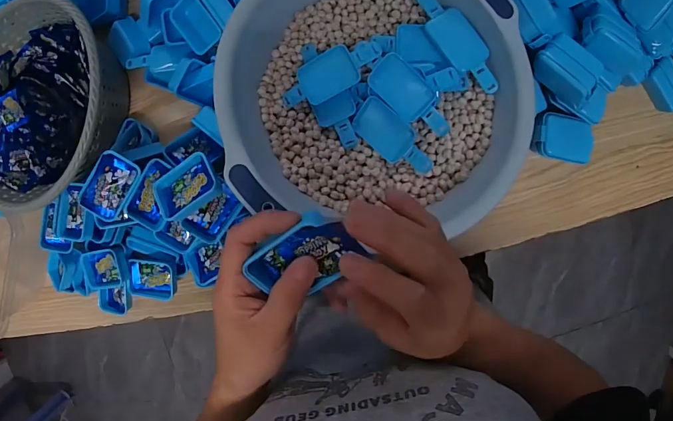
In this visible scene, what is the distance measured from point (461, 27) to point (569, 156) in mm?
154

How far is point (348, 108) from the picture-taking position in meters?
0.363

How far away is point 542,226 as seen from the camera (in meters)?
0.391

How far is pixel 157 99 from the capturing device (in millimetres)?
409

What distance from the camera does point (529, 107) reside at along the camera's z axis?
298 mm

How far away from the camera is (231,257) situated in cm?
22.9

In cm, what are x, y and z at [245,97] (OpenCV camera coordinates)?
(-7.6, -9.9, 34.2)

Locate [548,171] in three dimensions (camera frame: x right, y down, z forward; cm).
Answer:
(22.6, -4.2, 39.1)

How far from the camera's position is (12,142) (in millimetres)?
359

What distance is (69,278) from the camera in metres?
0.420

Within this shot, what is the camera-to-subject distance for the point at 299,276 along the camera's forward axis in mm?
229

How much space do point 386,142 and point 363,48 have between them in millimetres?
85

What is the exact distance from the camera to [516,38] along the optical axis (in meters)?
0.293

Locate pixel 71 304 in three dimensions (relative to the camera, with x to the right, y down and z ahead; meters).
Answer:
(-0.342, 0.122, 0.443)
